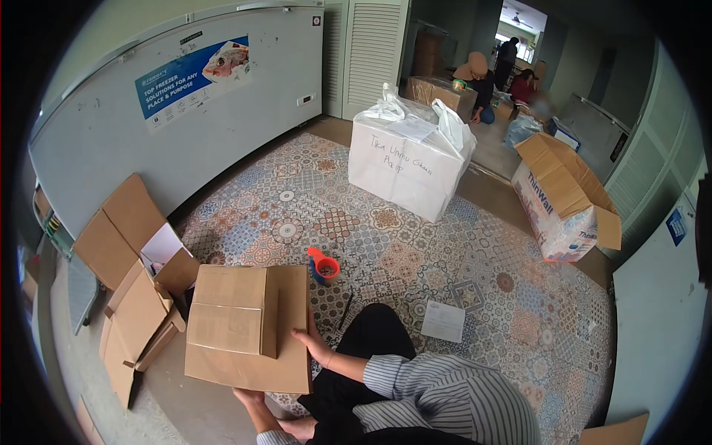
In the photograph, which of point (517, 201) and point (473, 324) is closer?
point (473, 324)

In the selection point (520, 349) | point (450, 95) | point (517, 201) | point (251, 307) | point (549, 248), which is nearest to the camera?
point (251, 307)

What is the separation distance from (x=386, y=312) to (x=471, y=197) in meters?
0.87

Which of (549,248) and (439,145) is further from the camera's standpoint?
(549,248)

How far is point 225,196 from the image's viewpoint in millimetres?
1007

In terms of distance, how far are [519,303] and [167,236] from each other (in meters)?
1.45

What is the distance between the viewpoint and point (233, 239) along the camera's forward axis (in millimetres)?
851

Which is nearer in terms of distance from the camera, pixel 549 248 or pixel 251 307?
pixel 251 307

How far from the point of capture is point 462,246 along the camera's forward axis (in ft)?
3.09

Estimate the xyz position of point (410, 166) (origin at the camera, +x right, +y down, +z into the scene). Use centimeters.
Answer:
(17.0, -26.0, 87.1)

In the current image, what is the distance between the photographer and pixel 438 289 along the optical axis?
80.6 centimetres

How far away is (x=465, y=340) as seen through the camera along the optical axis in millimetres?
681

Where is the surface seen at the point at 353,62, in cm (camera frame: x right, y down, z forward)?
(-9.4, -113.0, 121.2)

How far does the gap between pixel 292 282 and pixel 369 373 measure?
0.27m

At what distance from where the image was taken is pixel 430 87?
1.43 meters

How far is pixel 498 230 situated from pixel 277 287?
1.04m

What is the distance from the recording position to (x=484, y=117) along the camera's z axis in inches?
75.21

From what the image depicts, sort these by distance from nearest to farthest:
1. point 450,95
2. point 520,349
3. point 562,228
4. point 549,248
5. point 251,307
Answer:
1. point 251,307
2. point 520,349
3. point 562,228
4. point 549,248
5. point 450,95

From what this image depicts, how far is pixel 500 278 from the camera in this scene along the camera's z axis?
2.780 feet

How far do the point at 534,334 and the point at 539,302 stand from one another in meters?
0.17

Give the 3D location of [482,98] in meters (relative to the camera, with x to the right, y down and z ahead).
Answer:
(1.137, -1.323, 1.775)

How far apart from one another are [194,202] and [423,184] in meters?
1.13

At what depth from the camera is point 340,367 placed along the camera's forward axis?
1.372 ft
